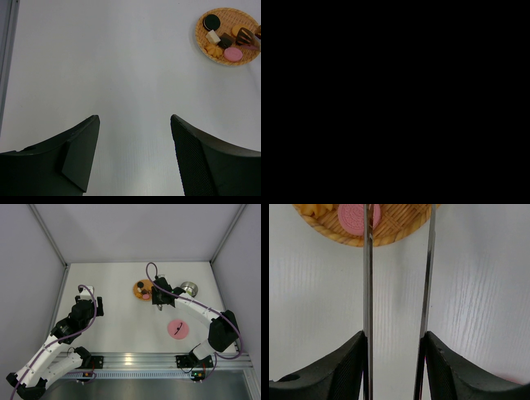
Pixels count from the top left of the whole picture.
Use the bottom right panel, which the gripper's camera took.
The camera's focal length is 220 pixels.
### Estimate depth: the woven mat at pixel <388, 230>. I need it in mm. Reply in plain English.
The woven mat at pixel <388, 230> lies at roughly 226 mm from the camera.

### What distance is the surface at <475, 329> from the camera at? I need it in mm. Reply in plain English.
Along the camera's viewing axis, the surface at <475, 329> is 257 mm out.

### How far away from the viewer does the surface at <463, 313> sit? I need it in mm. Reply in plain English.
The range from the camera to the surface at <463, 313> is 255 mm.

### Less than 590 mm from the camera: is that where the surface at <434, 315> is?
Yes

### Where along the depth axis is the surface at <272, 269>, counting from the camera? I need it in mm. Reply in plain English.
The depth of the surface at <272, 269> is 260 mm.

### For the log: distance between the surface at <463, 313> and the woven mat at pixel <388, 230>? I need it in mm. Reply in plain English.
The Euclidean distance from the surface at <463, 313> to the woven mat at pixel <388, 230> measures 125 mm.

